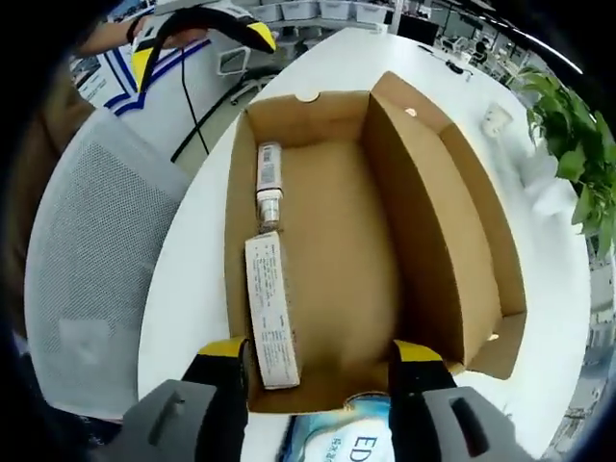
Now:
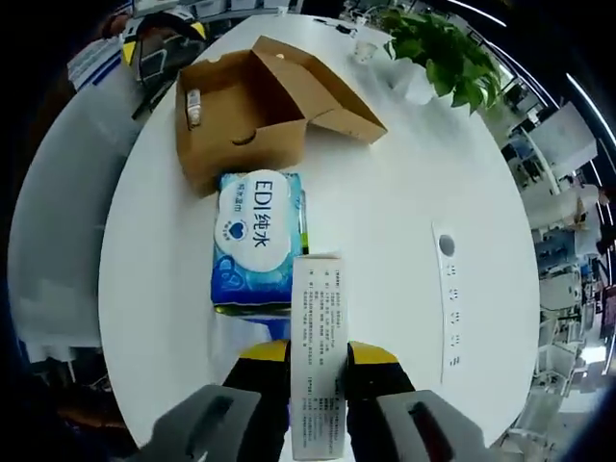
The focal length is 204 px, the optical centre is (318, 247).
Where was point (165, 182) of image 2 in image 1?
[217, 322]
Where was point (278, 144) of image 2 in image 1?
hidden
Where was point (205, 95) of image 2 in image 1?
[289, 156]
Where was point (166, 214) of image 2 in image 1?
hidden
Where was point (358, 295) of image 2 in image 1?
out of view
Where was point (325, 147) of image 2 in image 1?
hidden
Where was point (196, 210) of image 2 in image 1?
hidden
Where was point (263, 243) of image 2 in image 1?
out of view
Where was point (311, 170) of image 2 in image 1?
hidden
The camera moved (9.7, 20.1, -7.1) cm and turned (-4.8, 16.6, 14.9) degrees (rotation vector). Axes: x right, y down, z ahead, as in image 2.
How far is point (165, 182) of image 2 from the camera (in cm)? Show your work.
Match in image 1: (217, 322)
Lens distortion: too large to triangulate
Estimated depth ~ 23.6 cm
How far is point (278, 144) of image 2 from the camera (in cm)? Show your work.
Match in image 1: hidden, so can't triangulate
Estimated depth ~ 22.0 cm
